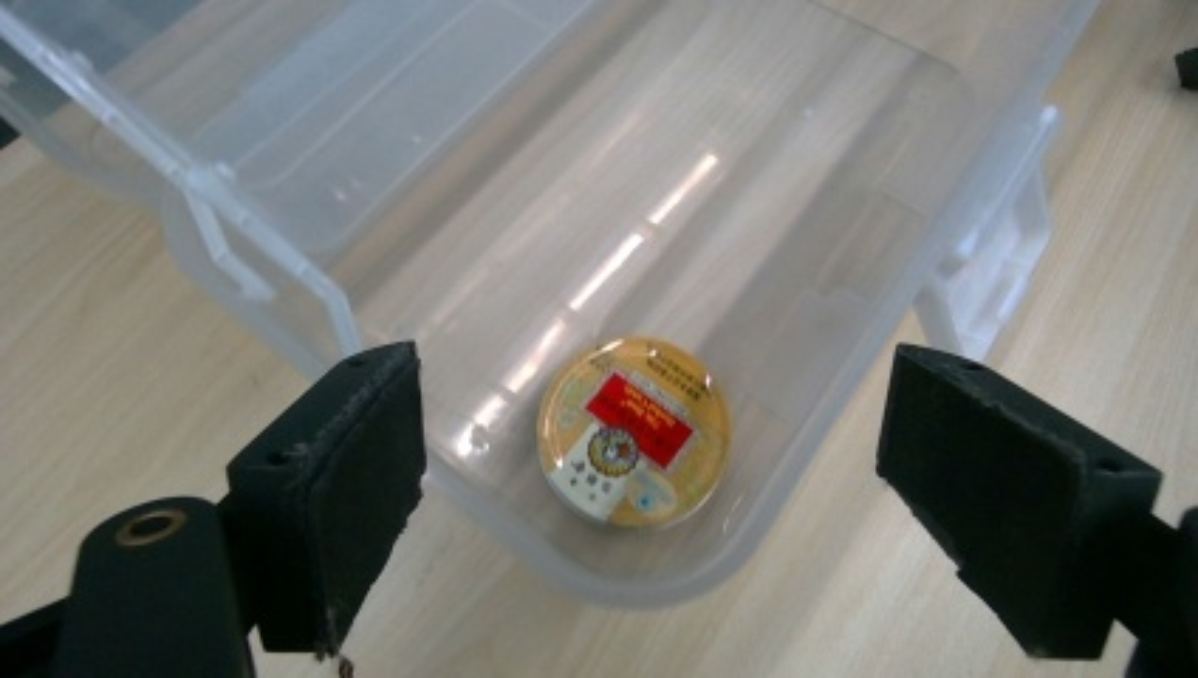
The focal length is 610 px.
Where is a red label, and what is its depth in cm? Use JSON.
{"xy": [634, 430], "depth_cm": 21.7}
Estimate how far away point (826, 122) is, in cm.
30.2
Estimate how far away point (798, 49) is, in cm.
32.1
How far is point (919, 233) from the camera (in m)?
0.277
